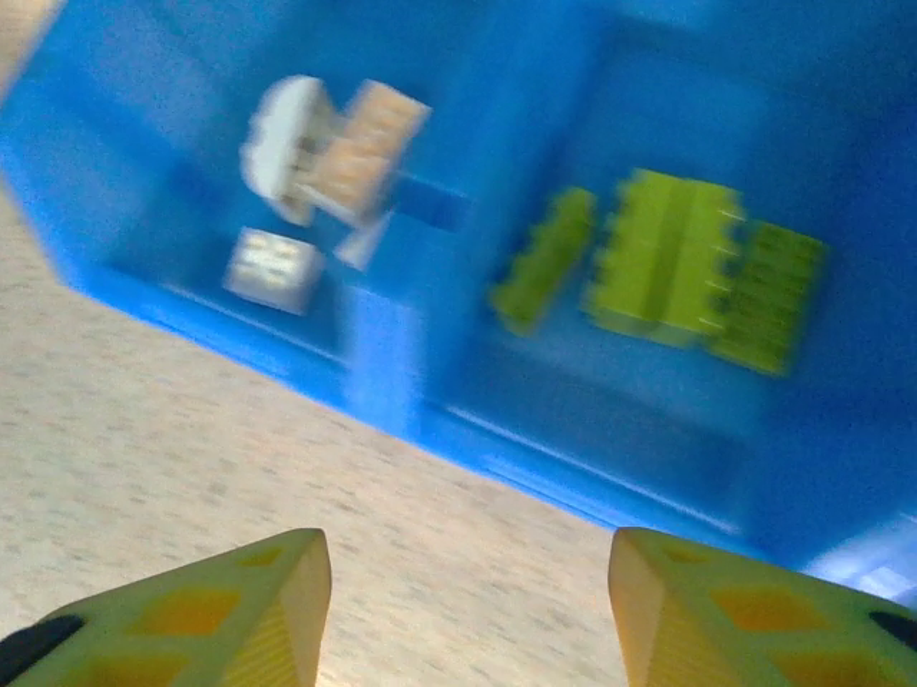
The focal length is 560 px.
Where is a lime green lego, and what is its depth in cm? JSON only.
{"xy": [520, 299], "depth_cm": 23.9}
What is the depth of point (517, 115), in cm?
17.5
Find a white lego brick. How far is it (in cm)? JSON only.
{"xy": [272, 271], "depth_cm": 25.8}
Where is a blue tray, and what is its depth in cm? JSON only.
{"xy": [771, 100], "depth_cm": 25.8}
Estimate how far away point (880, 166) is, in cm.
23.2
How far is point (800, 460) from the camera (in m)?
0.199
